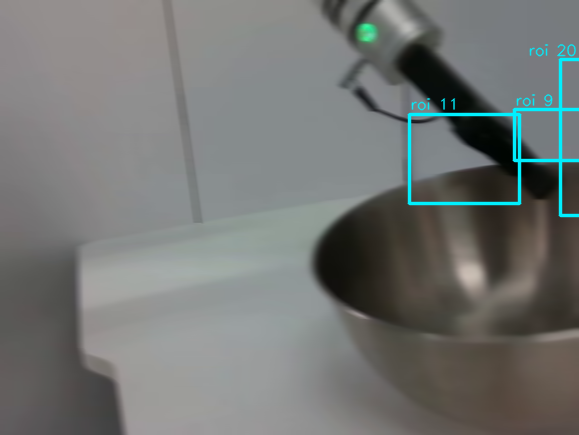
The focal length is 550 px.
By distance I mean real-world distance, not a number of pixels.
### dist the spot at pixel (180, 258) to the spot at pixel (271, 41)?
0.393 m.

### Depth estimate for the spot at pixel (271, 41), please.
0.883 m.

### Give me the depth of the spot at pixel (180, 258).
0.709 m.

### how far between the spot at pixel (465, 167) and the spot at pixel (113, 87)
0.558 m.

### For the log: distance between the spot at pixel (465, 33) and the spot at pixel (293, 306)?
0.535 m.

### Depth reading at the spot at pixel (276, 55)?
0.891 m.

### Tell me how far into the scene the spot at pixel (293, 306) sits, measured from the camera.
0.523 m.

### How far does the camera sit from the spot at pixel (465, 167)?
0.885 m.

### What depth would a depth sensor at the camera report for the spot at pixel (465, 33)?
0.826 m.

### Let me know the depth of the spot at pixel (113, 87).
0.806 m.

